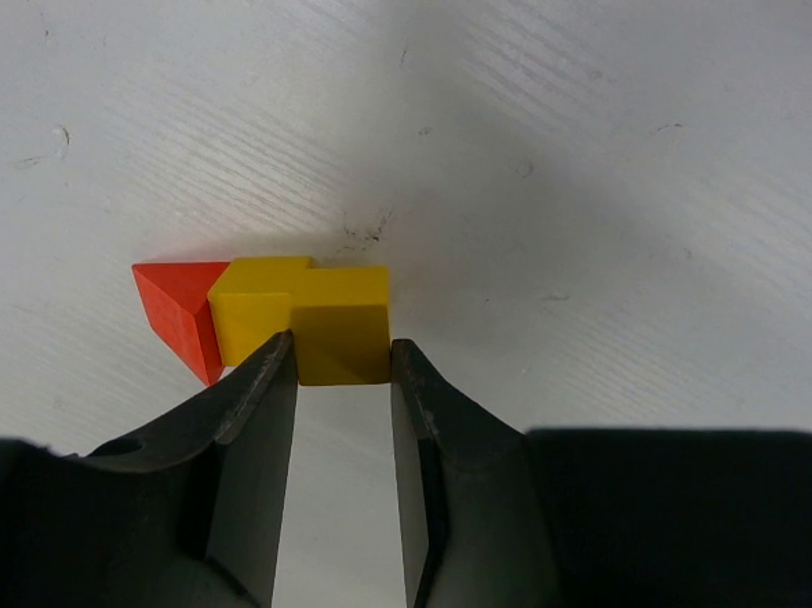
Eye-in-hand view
(1) Gust hitting the red wedge at pixel (178, 310) on its outward-facing side: would it move left or right in the photo?
Solution: right
(2) To increase the gap between the small yellow block at pixel (342, 326) and the red wedge at pixel (178, 310) by moving only the small yellow block at pixel (342, 326), do I sweep it right or left in the image?
Solution: right
